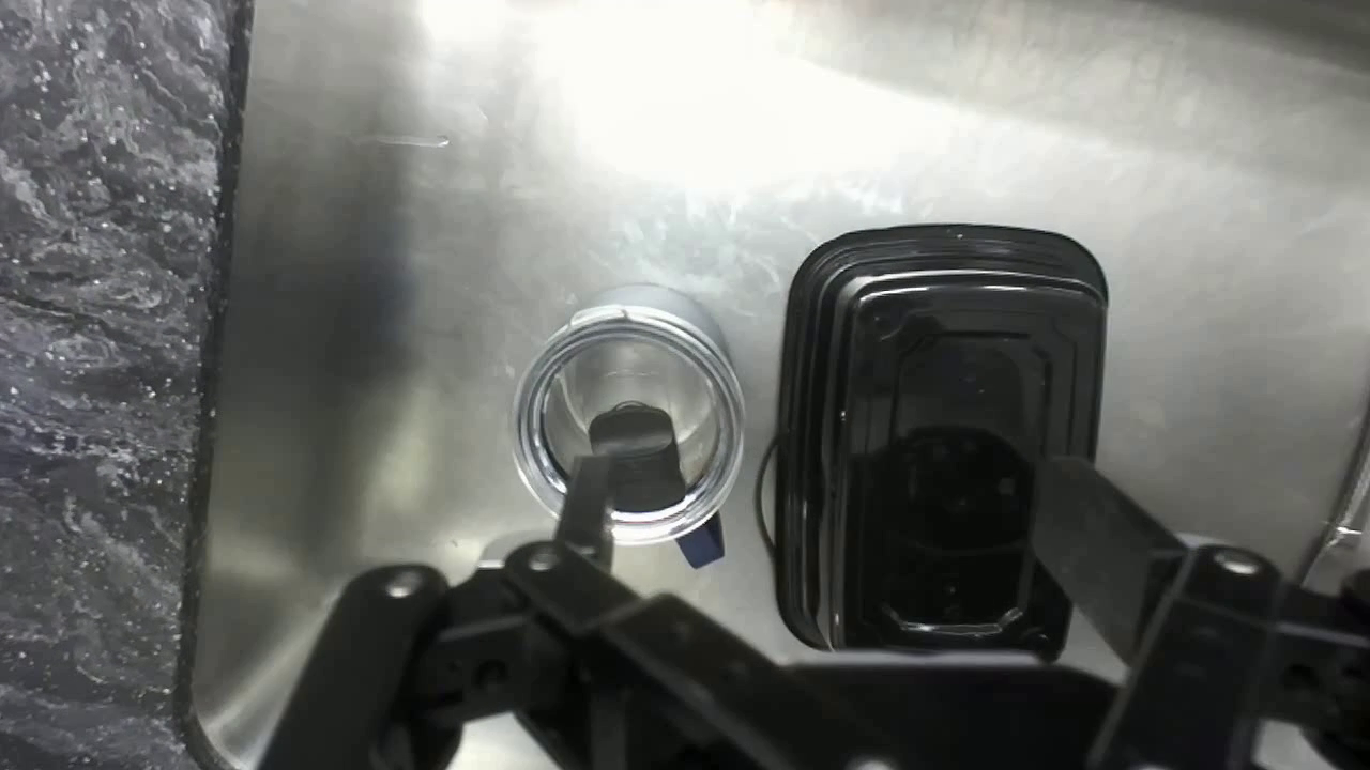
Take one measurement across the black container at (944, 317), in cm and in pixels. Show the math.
Physical span ≈ 14.1 cm
Edge pixels: (781, 430), (1094, 447)
Apparent span = √((1094 − 781)² + (447 − 430)²) = 313 px
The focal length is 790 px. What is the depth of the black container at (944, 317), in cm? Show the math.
Depth = focal length × physical span / apparent span = 790 × 14.1 / 313 = 35.6 cm
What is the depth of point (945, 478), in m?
0.358
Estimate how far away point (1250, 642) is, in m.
0.090
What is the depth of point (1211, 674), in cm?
8.5
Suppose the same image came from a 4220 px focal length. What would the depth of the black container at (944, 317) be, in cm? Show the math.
Depth = focal length × physical span / apparent span = 4220 × 14.1 / 313 = 190.1 cm
